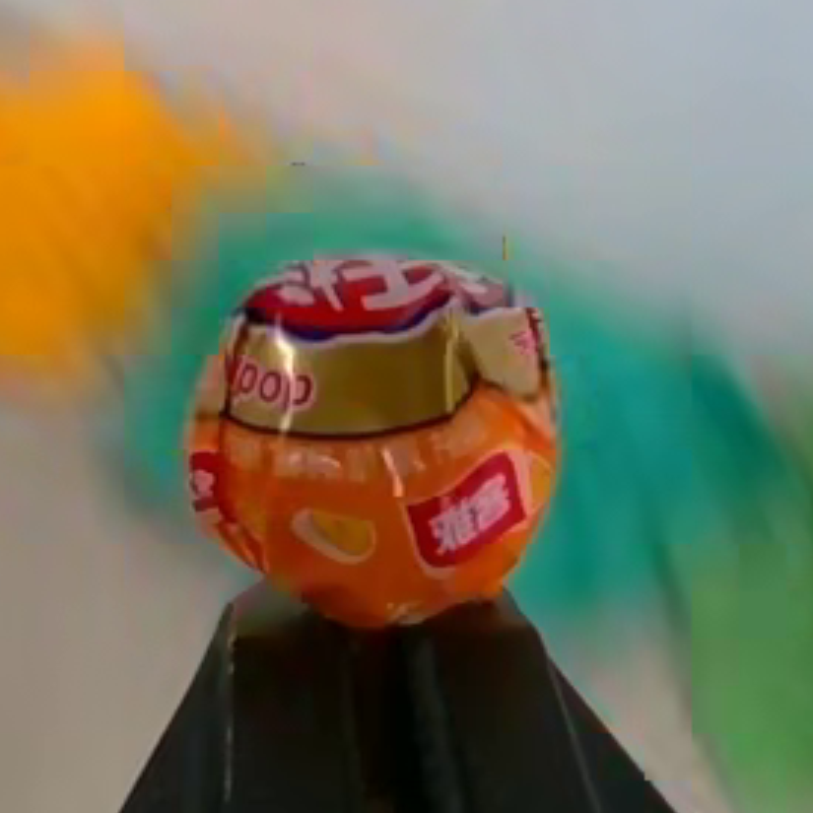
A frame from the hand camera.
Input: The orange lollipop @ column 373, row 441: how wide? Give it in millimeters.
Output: 24 mm
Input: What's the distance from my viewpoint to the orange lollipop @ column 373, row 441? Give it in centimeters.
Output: 7.1 cm
